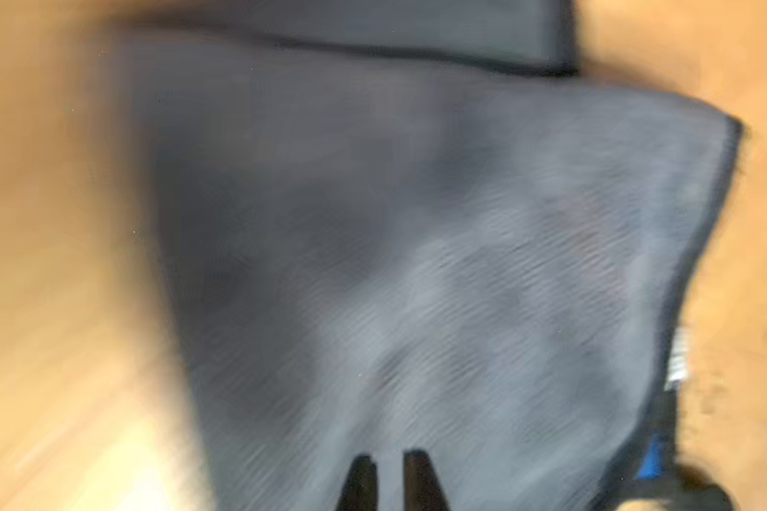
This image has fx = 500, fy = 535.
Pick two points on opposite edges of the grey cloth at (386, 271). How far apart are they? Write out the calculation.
Real span ≈ 18.2 cm
Edge pixels: (171, 326), (730, 184)
Span in pixels = √((730 - 171)² + (326 - 184)²) = 577 px
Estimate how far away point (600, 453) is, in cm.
16.6
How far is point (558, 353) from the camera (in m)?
0.150
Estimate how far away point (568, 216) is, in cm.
14.5
